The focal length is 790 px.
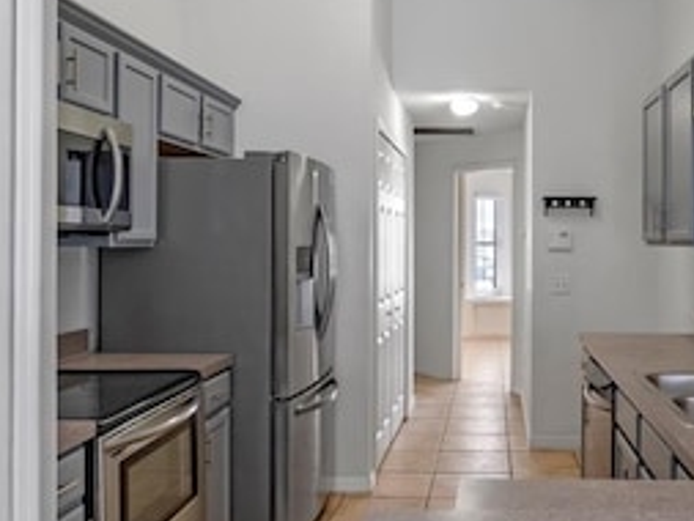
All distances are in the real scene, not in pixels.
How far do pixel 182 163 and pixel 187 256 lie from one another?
1.32 feet

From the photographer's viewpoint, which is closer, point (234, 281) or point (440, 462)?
point (234, 281)

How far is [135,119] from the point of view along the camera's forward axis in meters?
3.18

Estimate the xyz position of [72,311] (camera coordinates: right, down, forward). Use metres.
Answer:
(-1.09, 0.20, 3.50)

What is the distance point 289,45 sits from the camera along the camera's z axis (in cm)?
445

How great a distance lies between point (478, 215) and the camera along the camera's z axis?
1128 centimetres

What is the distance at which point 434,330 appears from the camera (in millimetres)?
8252

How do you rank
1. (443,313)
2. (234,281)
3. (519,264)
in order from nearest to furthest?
(234,281) < (519,264) < (443,313)

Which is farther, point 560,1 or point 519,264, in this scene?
point 519,264

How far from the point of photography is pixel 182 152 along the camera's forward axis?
12.7 ft

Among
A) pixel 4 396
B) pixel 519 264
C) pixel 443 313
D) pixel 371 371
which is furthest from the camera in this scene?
pixel 443 313

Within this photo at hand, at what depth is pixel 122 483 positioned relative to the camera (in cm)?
244

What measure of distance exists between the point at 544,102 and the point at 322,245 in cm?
221

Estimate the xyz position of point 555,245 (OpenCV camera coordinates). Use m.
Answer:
(1.43, -0.11, 5.18)

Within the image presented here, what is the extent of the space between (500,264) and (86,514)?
960cm

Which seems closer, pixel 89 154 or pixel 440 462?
pixel 89 154

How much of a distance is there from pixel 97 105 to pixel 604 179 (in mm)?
3393

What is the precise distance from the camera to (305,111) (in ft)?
14.6

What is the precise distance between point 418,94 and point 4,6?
4.03m

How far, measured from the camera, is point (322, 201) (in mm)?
3910

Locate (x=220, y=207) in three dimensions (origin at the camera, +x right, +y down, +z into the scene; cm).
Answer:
(-51, -23, 349)

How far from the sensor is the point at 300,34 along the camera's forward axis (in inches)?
174

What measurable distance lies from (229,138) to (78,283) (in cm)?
120
